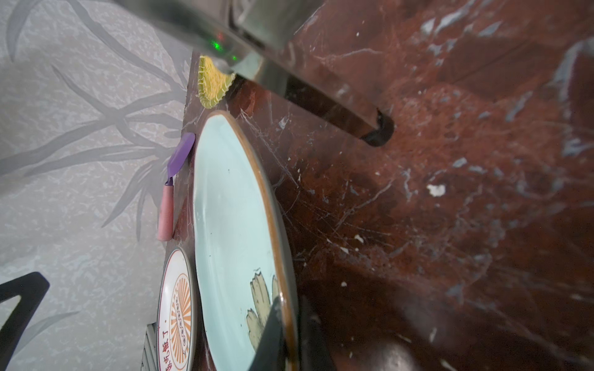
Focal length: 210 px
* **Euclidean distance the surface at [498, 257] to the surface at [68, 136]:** 63 cm
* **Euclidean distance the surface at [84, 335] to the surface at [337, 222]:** 60 cm
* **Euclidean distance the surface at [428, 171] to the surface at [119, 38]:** 65 cm
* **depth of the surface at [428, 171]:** 9 cm
